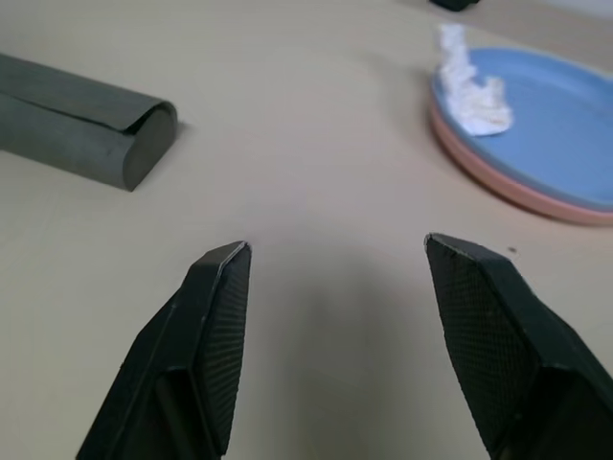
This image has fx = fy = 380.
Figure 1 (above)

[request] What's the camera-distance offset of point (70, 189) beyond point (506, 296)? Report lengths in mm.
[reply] 164 mm
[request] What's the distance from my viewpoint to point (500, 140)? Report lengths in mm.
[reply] 299 mm
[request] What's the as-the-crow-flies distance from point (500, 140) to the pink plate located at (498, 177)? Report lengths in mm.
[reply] 69 mm
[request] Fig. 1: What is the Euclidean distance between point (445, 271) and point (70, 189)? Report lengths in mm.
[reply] 228 mm
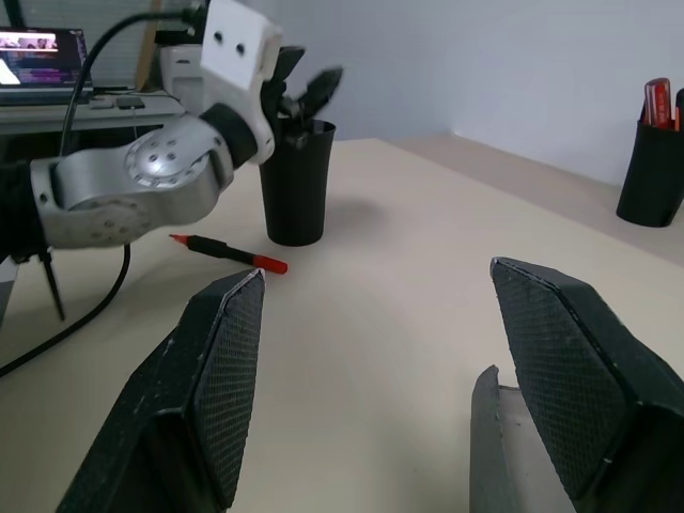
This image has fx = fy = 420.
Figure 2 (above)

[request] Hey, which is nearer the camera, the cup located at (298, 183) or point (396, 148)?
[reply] The cup located at (298, 183)
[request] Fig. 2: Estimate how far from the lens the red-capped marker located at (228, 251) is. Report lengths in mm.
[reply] 401 mm
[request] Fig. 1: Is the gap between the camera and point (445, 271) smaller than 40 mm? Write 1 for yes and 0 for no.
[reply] 0
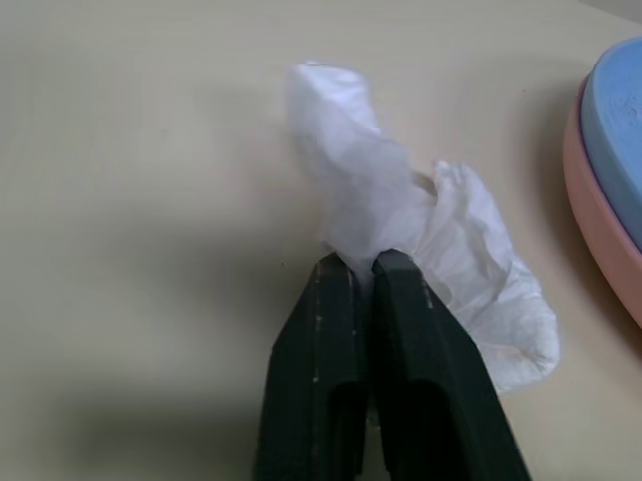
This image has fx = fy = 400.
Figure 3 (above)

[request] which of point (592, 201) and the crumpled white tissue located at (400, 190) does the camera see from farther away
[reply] Point (592, 201)
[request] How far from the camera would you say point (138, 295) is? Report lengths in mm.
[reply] 99 mm
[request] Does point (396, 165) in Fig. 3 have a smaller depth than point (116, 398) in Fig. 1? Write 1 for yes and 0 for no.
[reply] 0
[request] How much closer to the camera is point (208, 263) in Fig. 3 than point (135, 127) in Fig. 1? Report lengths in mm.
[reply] 115 mm
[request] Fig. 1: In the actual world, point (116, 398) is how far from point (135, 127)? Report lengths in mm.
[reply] 199 mm
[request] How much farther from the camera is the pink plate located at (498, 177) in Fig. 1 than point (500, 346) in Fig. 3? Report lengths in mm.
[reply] 157 mm
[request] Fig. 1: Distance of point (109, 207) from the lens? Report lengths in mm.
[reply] 225 mm
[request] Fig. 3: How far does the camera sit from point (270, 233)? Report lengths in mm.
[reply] 113 mm
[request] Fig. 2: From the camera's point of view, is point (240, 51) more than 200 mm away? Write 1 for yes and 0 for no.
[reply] 1
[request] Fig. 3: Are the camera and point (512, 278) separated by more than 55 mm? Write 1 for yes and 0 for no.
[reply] 1
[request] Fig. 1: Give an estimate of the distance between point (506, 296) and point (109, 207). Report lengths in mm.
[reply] 221 mm
